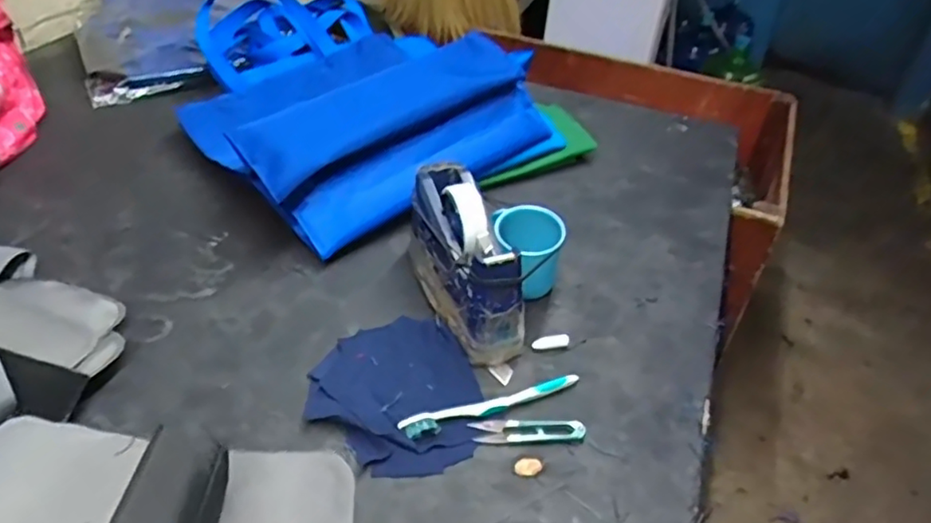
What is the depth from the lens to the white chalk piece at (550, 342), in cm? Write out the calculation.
Edge pixels: (531, 344), (569, 339)
Real size across the line of sight: about 4.0 cm
Size in the image = sqrt((569 - 531)^2 + (344 - 339)^2) = 38 px
Focal length: about 630 px
Depth = focal length * real size / size in the image = 630 * 4.0 / 38 = 66.3 cm
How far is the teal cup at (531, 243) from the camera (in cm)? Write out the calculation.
Edge pixels: (529, 204), (529, 300)
Real size across the line of sight: about 10.5 cm
Size in the image = 300 - 204 = 96 px
Depth = focal length * real size / size in the image = 630 * 10.5 / 96 = 68.9 cm
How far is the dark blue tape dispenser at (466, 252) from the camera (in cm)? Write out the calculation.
Edge pixels: (416, 175), (518, 354)
Real size across the line of sight: about 21.4 cm
Size in the image = sqrt((518 - 416)^2 + (354 - 175)^2) = 206 px
Depth = focal length * real size / size in the image = 630 * 21.4 / 206 = 65.4 cm
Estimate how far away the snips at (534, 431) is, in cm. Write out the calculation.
Edge pixels: (468, 426), (585, 426)
Real size across the line of sight: about 10.5 cm
Size in the image = 585 - 468 = 117 px
Depth = focal length * real size / size in the image = 630 * 10.5 / 117 = 56.5 cm
